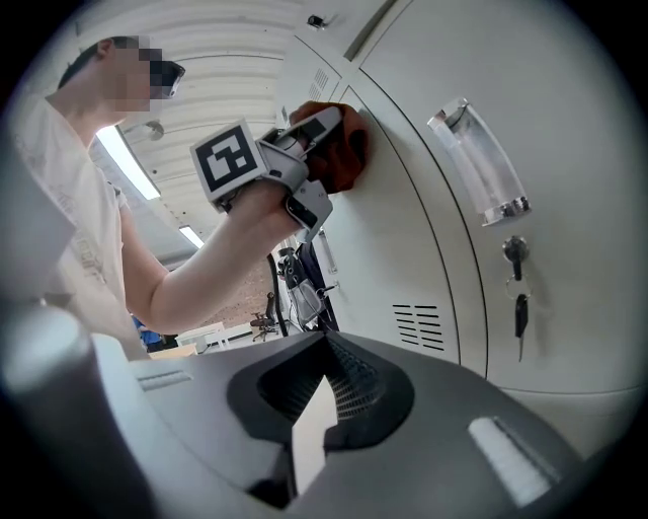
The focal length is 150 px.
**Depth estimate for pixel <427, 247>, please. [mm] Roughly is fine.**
138

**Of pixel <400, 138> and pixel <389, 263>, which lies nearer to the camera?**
pixel <400, 138>

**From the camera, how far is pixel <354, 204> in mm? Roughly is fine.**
219

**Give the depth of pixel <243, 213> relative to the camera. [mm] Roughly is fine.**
143

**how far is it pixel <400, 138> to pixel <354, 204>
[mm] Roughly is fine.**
108

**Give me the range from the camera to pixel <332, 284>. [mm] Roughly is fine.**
345

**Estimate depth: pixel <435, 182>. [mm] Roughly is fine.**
114

